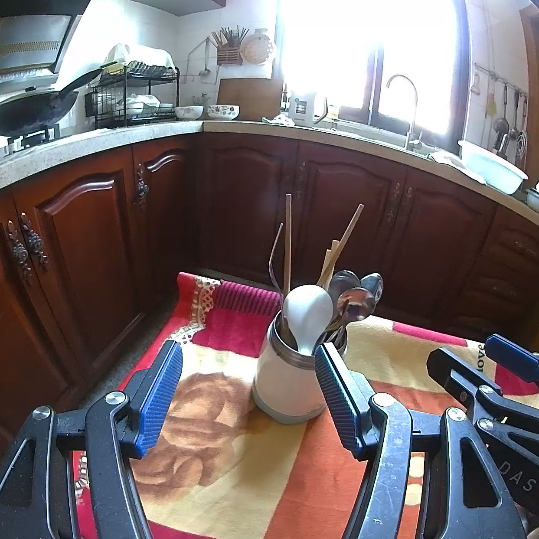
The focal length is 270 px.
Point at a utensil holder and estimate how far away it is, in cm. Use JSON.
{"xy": [285, 388], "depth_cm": 26.7}
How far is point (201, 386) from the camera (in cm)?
34.3
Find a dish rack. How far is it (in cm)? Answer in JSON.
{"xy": [105, 100], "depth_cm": 88.2}
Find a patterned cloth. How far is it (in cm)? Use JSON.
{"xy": [230, 482], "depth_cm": 23.5}
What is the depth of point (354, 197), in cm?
88.6
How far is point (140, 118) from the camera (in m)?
0.980
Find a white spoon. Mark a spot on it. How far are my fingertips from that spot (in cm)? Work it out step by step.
Where the fingertips would meet: at (246, 354), depth: about 13.1 cm
White spoon: at (307, 308), depth: about 27.7 cm
Ahead = object depth - fingertip depth = 27.7 - 13.1 = 14.6 cm
Right of the fingertips: about 6.4 cm
Down from the fingertips: about -1.0 cm
Total distance = sqrt(ahead^2 + right^2 + down^2) = sqrt(14.6^2 + 6.4^2 + (-1.0)^2) = 16.0 cm
